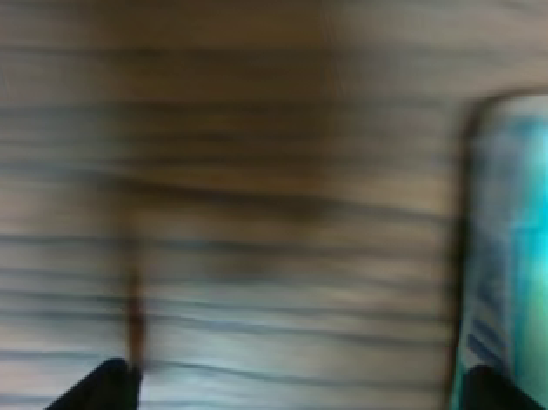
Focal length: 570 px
### depth from camera for point [35, 313]
(Unit: cm) Tell me briefly.
The camera is 10.2 centimetres from point [35, 313].

### How far does the camera sit from point [253, 403], in cm? Tell me briefly.
11.1 centimetres, roughly.

### Point [9, 0] — depth, in cm? Tell me briefly.
It's 8.5 centimetres away.

### Find out if point [514, 169] is farther than 4 centimetres from the camera
Yes.

### How much distance separates the camera from point [110, 318], in cm? Tell me briefly.
10.3 centimetres from the camera.

### Camera distance of point [425, 54], in cm? Tell me briefly.
Roughly 9.0 centimetres from the viewpoint.

